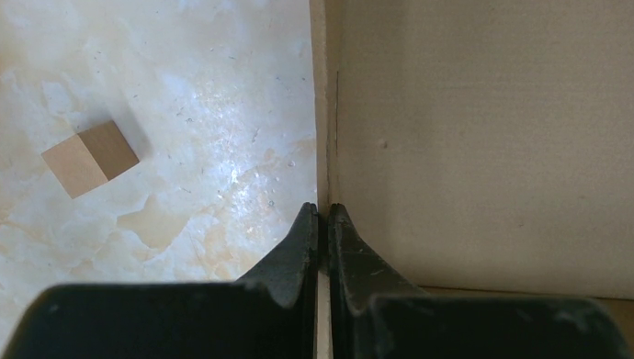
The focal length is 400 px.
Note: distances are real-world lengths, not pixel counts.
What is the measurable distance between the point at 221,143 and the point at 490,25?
0.130 metres

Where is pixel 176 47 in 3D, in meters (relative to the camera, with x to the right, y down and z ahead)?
(-0.064, -0.060, 0.180)

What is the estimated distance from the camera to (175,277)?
22.9cm

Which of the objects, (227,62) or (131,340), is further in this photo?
(227,62)

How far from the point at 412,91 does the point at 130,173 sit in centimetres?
14.8

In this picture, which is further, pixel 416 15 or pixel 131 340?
pixel 416 15

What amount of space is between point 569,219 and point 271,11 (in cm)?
16.5

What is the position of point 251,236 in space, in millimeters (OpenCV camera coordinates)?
(-35, 30, 212)

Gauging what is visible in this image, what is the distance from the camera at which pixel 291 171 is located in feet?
0.638

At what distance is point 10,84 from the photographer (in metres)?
0.199

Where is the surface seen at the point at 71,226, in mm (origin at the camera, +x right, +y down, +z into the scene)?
(-138, 26, 226)

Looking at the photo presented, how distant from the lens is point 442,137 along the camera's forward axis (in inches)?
6.90

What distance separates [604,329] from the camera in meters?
0.031

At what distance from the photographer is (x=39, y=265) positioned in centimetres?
24.0

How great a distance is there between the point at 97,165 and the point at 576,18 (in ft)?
0.692

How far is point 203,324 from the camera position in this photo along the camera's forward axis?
0.032 meters

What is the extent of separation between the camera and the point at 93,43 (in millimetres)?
185

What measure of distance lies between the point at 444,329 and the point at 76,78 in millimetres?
214

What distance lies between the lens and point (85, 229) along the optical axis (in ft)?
0.739

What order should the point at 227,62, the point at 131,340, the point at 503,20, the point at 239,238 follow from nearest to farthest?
the point at 131,340 → the point at 503,20 → the point at 227,62 → the point at 239,238

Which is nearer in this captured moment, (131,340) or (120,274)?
(131,340)

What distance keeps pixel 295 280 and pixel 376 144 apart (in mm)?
110

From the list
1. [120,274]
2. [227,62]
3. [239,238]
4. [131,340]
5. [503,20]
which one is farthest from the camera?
[120,274]
